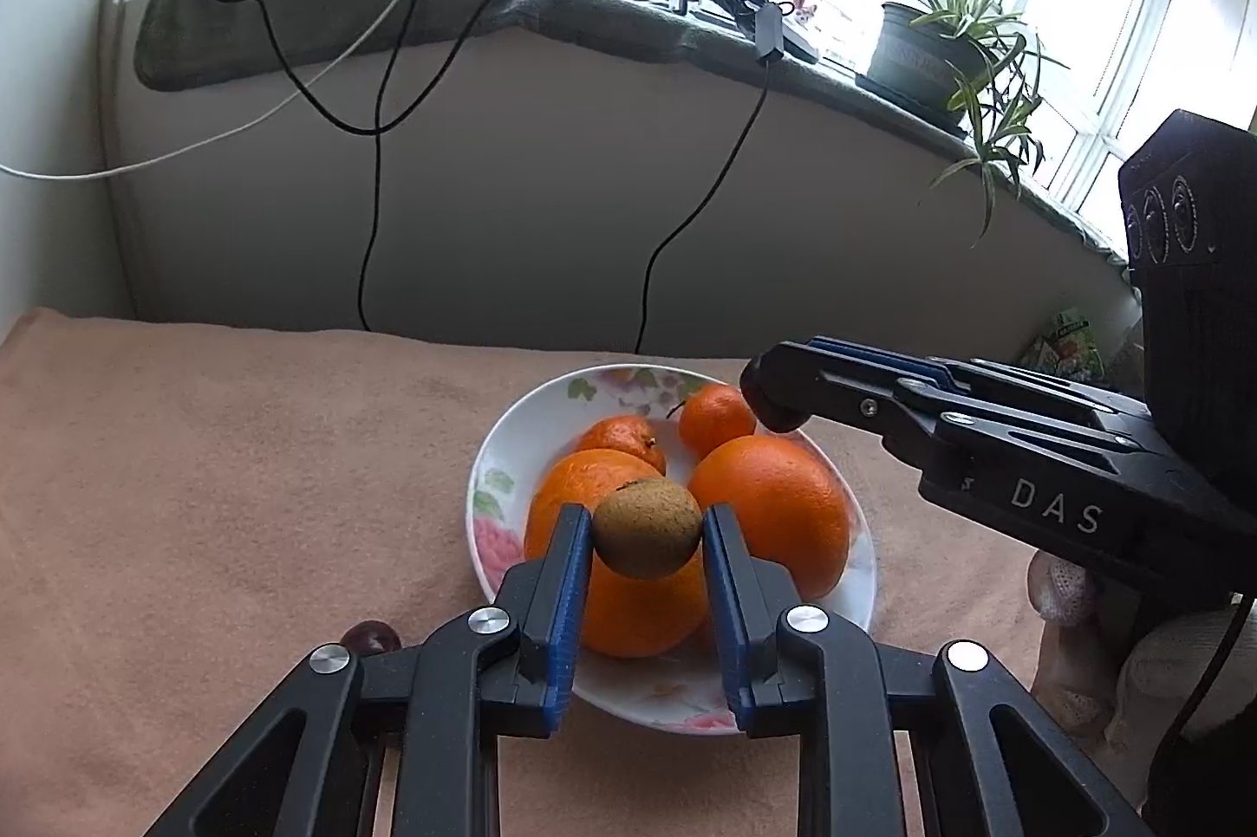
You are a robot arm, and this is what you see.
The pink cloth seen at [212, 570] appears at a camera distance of 15.0 cm.
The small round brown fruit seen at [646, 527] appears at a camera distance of 11.1 cm.
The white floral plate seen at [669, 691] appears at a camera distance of 16.2 cm.
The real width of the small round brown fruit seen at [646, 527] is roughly 2.4 cm.
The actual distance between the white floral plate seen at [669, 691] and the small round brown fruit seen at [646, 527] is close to 9.2 cm.
